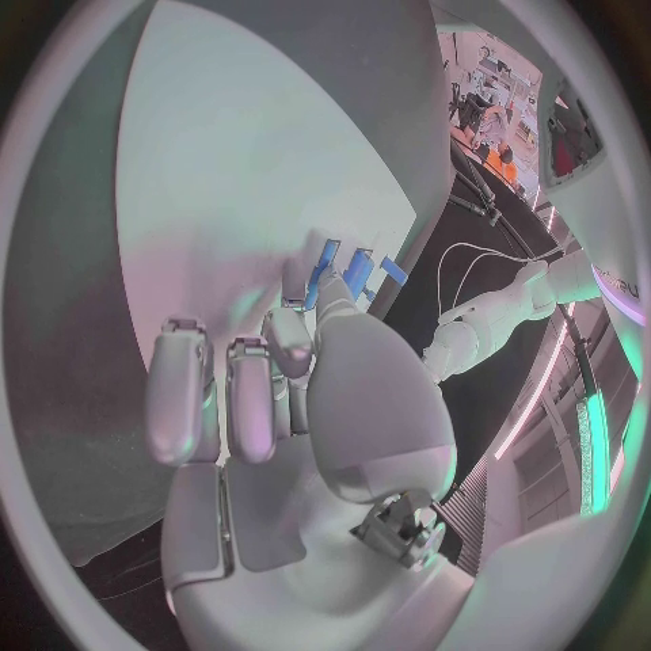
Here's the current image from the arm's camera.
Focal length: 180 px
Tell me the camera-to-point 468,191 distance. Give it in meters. 0.514
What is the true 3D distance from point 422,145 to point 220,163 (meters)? 0.239
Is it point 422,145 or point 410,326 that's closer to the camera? point 422,145
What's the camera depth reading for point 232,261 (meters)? 0.088
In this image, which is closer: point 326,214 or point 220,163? point 220,163
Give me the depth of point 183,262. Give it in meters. 0.068
